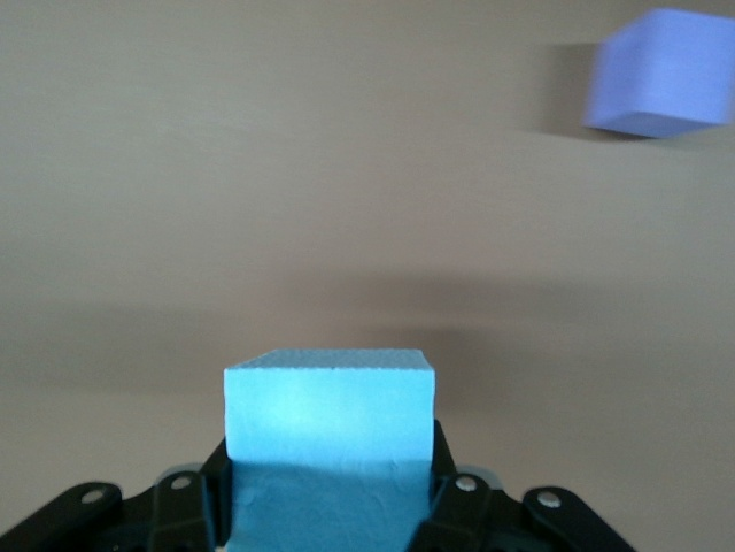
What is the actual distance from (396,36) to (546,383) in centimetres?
29.4

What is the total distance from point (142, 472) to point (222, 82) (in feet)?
1.031

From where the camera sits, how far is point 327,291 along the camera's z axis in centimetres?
34.6

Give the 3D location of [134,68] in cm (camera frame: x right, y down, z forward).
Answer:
(-16.7, -14.9, 31.3)

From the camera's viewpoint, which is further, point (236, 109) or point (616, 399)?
point (616, 399)

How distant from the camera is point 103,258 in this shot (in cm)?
33.3

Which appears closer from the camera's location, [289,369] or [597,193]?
[289,369]

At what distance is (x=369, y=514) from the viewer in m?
0.122

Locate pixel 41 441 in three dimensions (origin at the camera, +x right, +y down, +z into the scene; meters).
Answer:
(-0.265, 0.131, 0.354)

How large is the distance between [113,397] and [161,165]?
0.187m

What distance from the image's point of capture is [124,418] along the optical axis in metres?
0.355

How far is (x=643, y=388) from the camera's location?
1.222 ft

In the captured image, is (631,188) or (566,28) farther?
(631,188)

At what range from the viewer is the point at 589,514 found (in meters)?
0.100

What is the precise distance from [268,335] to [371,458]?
241 mm

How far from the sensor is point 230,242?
33.6 cm

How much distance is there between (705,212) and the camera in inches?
13.78

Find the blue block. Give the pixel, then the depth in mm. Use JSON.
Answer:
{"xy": [330, 437], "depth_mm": 123}
